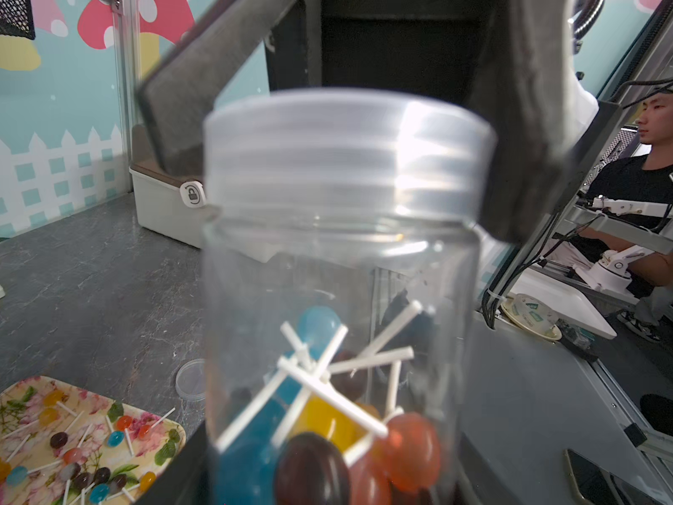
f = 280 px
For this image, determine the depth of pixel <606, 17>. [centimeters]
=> 49.4 cm
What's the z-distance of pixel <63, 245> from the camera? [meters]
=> 0.521 m
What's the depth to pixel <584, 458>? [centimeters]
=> 48.1 cm
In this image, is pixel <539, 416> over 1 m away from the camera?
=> no
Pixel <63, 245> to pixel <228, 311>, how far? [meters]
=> 0.685 m
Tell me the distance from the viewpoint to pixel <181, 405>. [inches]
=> 14.5 in
